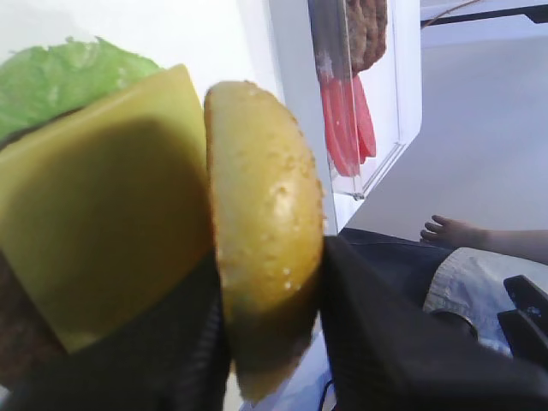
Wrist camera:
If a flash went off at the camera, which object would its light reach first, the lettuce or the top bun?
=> The top bun
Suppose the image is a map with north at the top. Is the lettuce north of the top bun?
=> Yes
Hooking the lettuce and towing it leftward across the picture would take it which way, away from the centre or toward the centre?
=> Away from the centre
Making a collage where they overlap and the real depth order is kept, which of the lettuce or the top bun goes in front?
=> The top bun
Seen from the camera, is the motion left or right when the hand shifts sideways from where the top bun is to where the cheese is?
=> Left
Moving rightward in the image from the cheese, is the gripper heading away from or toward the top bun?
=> Toward
